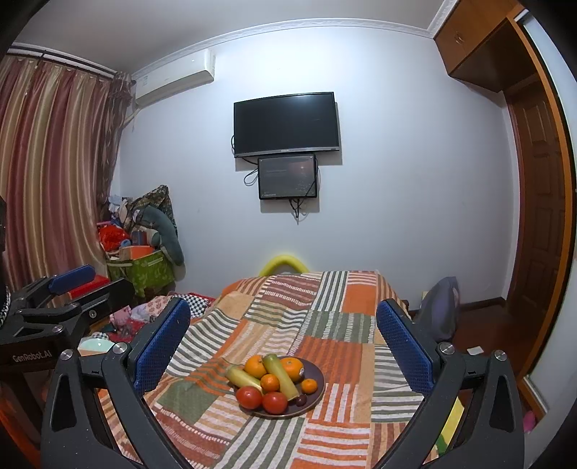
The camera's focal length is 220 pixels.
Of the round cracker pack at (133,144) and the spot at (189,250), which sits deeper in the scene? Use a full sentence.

I can't see the round cracker pack here.

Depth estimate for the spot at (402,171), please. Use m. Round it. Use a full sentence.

The spot at (402,171) lies at roughly 1.3 meters from the camera.

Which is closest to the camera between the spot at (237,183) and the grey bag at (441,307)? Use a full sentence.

Between the spot at (237,183) and the grey bag at (441,307), the one more in the foreground is the grey bag at (441,307).

